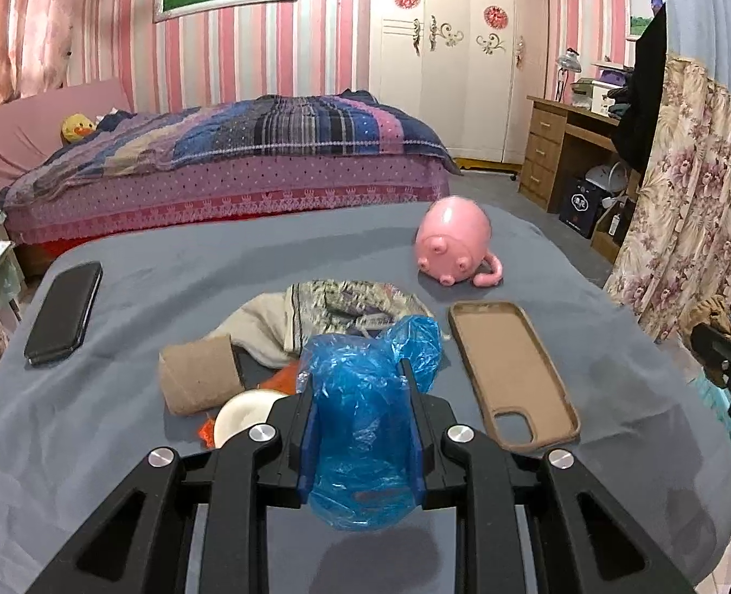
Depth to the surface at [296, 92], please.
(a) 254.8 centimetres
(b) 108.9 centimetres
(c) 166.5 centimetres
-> (a)
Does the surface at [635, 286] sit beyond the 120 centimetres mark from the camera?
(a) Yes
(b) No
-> (b)
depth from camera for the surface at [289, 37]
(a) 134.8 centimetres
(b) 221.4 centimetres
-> (b)
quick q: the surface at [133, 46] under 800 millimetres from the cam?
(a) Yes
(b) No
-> (b)
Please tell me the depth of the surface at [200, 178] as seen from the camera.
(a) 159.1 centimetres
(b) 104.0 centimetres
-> (b)
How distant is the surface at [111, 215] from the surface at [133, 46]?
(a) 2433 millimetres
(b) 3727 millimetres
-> (a)
